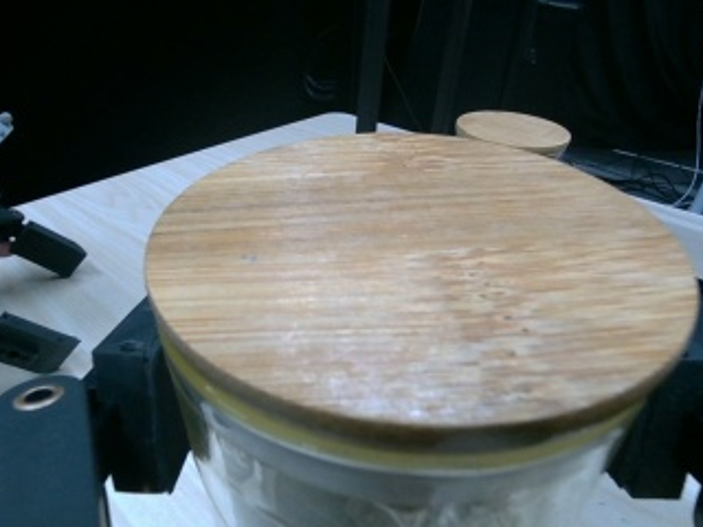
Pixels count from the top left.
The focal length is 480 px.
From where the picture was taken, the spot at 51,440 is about 6.1 cm away.
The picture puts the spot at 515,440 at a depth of 4.8 cm.
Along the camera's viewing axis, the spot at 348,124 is 63.5 cm out.
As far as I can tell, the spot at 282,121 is 163.5 cm from the camera.
